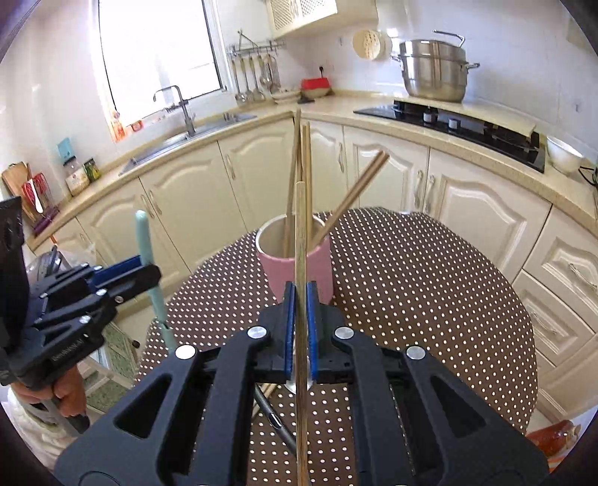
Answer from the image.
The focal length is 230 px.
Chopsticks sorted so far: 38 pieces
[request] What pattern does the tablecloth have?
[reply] The tablecloth has small white dots on a dark brown background.
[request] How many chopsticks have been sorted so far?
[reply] 38 pieces
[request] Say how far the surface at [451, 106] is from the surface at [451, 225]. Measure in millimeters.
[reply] 420 mm
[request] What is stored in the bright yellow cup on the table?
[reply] The cup is pink, holding wooden sticks.
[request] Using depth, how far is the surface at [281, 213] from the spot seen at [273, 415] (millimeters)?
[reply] 1405 mm
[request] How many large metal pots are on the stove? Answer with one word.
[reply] One
